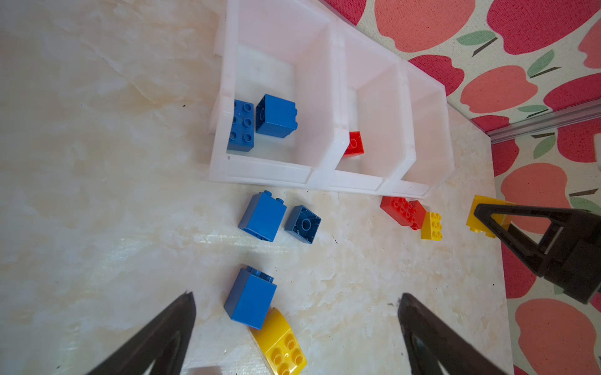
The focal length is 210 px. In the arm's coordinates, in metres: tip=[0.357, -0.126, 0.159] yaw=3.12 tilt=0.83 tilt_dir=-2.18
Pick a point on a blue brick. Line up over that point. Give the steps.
Blue brick: at (266, 210)
Spot straight below the gripper: (224, 261)
Offset right in the image ~ 0.031 m
Offset up in the image ~ 0.049 m
Image right, in the arm's axes = (cos(yaw), sin(yaw)) = (cos(3.12), sin(3.12)) = (-1.000, 0.022)
Image up, in the arm's axes = (-sin(yaw), cos(yaw)) = (-0.022, -1.000)
Move = offset right * image right + offset up * image up = 0.031 * (-1.000, 0.022) + 0.049 * (-0.022, -1.000) = (-0.032, -0.048) m
New position = tip + move = (0.357, -0.126) + (-0.032, -0.048) = (0.325, -0.174) m
Distance to move = sqrt((-0.032)**2 + (-0.048)**2) = 0.058 m
Lined up before the move (within 0.02 m)? 0.058 >= 0.02, so no
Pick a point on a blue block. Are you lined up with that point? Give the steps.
Blue block: at (253, 289)
Spot straight below the gripper: (224, 261)
Offset right in the image ~ 0.021 m
Offset up in the image ~ -0.022 m
Image right, in the arm's axes = (cos(yaw), sin(yaw)) = (cos(3.12), sin(3.12)) = (-1.000, 0.022)
Image up, in the arm's axes = (-sin(yaw), cos(yaw)) = (-0.022, -1.000)
Move = offset right * image right + offset up * image up = 0.021 * (-1.000, 0.022) + (-0.022) * (-0.022, -1.000) = (-0.021, 0.022) m
New position = tip + move = (0.357, -0.126) + (-0.021, 0.022) = (0.336, -0.104) m
Distance to move = sqrt((-0.021)**2 + 0.022**2) = 0.030 m
Lined up (within 0.02 m)? 0.030 >= 0.02, so no
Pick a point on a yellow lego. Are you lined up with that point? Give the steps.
Yellow lego: at (276, 340)
Spot straight below the gripper: (224, 261)
Offset right in the image ~ 0.042 m
Offset up in the image ~ -0.064 m
Image right, in the arm's axes = (cos(yaw), sin(yaw)) = (cos(3.12), sin(3.12)) = (-1.000, 0.022)
Image up, in the arm's axes = (-sin(yaw), cos(yaw)) = (-0.022, -1.000)
Move = offset right * image right + offset up * image up = 0.042 * (-1.000, 0.022) + (-0.064) * (-0.022, -1.000) = (-0.041, 0.065) m
New position = tip + move = (0.357, -0.126) + (-0.041, 0.065) = (0.316, -0.061) m
Distance to move = sqrt((-0.041)**2 + 0.065**2) = 0.077 m
Lined up (within 0.02 m)? 0.077 >= 0.02, so no
